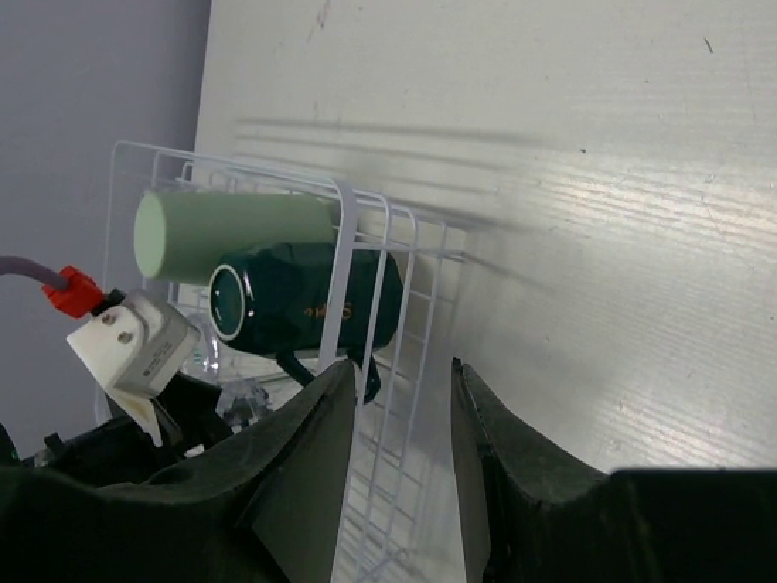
jaw tips to the rack at [382, 498] forward along the gripper's pointing direction (meters)	0.084
jaw tips to the pale green tumbler at [187, 229] forward along the gripper's pointing direction (meters)	0.195
the pale green tumbler at [187, 229] lateral offset from the gripper axis (meters)	left 0.153
